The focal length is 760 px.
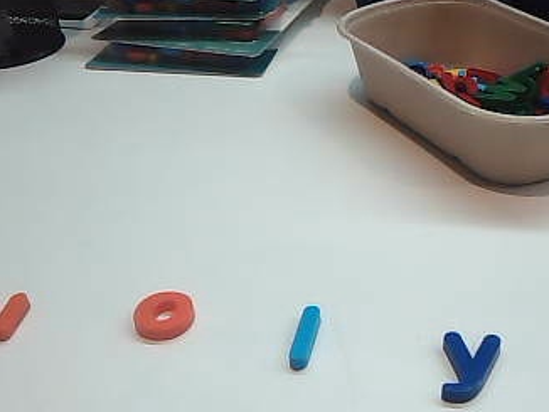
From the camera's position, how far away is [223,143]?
0.457 meters

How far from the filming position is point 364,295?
333 mm

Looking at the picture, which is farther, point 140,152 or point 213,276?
point 140,152

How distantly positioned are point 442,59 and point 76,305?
11.77 inches

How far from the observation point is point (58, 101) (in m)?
0.523

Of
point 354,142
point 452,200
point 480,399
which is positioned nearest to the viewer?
point 480,399

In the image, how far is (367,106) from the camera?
1.593 feet

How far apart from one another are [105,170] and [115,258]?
8.6 cm

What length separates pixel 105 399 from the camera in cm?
29.5

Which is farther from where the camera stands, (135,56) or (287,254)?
(135,56)

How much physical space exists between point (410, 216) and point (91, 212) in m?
0.163

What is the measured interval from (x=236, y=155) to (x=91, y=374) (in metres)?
0.174

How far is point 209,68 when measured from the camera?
55.4 centimetres

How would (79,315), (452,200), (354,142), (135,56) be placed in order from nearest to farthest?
(79,315), (452,200), (354,142), (135,56)

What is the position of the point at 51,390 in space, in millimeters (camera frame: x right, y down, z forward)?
(-84, 70, 302)

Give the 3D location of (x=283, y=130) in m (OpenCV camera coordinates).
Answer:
(0.006, -0.046, 0.467)

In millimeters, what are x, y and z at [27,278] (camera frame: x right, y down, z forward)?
(-111, 33, 362)

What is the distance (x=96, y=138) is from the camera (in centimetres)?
47.4

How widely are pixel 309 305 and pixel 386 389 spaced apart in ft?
0.174

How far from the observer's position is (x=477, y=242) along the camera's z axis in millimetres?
357

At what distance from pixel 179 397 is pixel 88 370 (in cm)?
4.1

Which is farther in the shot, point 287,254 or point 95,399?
point 287,254

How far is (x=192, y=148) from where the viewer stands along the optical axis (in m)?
0.456
